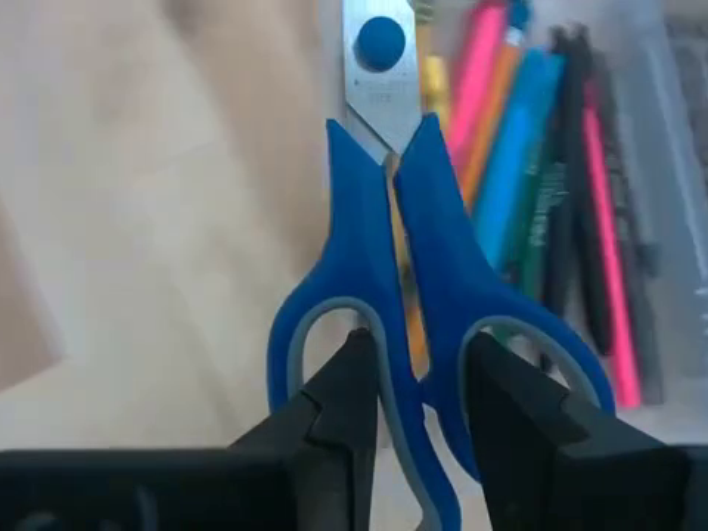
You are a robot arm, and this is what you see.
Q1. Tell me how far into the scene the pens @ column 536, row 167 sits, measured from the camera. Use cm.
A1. Its depth is about 18.7 cm.

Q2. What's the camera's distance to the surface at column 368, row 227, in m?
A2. It's 0.103 m away.

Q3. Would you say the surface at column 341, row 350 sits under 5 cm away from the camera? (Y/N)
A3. N.

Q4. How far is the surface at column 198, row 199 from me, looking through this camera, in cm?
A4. 19.1 cm, roughly.

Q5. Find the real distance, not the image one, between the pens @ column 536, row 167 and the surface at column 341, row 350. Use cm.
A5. Best guess: 13.1 cm.

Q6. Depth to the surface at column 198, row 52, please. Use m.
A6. It's roughly 0.207 m from the lens.

